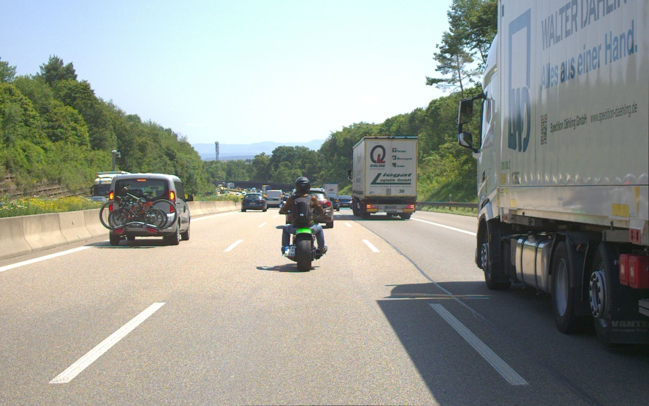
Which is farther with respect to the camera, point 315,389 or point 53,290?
point 53,290

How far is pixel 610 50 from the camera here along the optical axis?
1012 cm

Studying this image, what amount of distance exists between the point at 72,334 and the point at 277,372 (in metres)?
3.06

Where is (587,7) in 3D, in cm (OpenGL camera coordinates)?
(252, 181, -1099)

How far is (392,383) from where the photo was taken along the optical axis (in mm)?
9077

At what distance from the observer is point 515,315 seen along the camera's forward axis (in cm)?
1368

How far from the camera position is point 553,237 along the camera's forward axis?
599 inches

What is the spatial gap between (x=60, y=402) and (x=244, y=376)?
64.0 inches

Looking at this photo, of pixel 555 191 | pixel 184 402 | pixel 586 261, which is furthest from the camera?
pixel 555 191

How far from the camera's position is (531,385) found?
8.89 meters

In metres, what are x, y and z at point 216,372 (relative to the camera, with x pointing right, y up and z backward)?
(-0.87, -1.40, -9.44)

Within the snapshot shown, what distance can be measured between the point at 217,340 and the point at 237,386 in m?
2.36

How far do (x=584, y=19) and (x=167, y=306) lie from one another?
6353 mm

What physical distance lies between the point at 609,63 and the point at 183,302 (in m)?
6.94

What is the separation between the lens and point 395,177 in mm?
54720

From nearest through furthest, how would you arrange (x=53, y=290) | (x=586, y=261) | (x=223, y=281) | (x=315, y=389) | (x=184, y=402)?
(x=184, y=402) < (x=315, y=389) < (x=586, y=261) < (x=53, y=290) < (x=223, y=281)

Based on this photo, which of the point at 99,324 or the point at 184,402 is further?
the point at 99,324

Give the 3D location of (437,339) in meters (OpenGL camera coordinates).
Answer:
(1.14, -1.38, -11.44)

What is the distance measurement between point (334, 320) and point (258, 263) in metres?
9.43

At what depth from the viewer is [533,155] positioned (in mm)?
13701

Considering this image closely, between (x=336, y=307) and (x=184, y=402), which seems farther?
(x=336, y=307)

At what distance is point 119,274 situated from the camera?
19.6m

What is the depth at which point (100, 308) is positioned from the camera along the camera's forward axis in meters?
14.2
